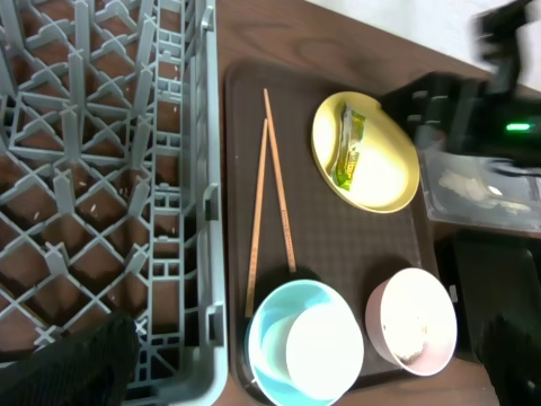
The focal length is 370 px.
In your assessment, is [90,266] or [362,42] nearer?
[90,266]

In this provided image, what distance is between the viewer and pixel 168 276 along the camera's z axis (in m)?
0.347

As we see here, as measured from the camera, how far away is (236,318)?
37.0 cm

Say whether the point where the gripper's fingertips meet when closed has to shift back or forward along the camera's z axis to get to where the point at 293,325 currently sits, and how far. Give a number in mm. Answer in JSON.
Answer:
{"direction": "forward", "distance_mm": 209}

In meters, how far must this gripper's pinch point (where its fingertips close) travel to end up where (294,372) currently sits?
0.227

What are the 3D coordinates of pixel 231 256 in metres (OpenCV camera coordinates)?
(-0.040, 0.056, 0.391)

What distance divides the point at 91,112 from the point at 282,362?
11.52 inches

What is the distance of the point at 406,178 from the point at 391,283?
6.90 inches

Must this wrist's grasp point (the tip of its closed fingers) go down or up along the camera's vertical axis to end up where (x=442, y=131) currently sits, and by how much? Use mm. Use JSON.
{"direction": "up", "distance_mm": 97}

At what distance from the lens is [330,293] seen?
1.221 ft

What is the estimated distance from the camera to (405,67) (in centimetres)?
63.5

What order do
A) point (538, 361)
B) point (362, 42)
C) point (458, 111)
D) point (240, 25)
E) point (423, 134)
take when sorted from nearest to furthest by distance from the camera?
1. point (538, 361)
2. point (458, 111)
3. point (423, 134)
4. point (240, 25)
5. point (362, 42)

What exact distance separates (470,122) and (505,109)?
0.091 feet

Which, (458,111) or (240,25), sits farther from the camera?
(240,25)

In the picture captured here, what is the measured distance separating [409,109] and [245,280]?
23.6 cm

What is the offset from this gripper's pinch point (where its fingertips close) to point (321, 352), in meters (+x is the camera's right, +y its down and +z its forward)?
(0.036, 0.094, 0.216)

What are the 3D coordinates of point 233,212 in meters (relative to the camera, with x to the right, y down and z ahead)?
(-0.039, 0.011, 0.409)

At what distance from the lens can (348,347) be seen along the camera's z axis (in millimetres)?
322

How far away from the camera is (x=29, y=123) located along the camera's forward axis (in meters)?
0.335

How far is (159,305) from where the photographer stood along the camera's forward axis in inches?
13.39

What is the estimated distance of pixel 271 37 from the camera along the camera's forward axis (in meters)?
0.520

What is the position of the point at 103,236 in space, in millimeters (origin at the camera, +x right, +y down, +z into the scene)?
(-144, 29, 331)

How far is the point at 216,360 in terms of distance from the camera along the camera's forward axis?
0.261 m

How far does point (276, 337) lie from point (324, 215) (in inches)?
7.26

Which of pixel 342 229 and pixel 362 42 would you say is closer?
pixel 342 229

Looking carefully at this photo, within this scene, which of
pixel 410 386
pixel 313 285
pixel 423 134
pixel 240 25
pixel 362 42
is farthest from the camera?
pixel 362 42

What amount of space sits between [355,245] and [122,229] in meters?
0.271
